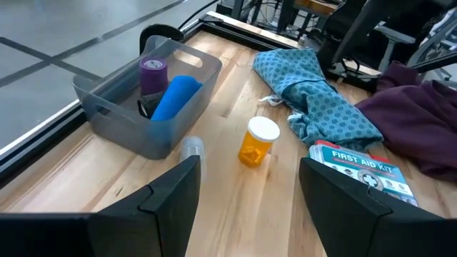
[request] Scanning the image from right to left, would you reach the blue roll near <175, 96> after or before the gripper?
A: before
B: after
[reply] B: after
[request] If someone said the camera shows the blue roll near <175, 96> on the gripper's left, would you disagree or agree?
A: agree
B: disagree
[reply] A: agree
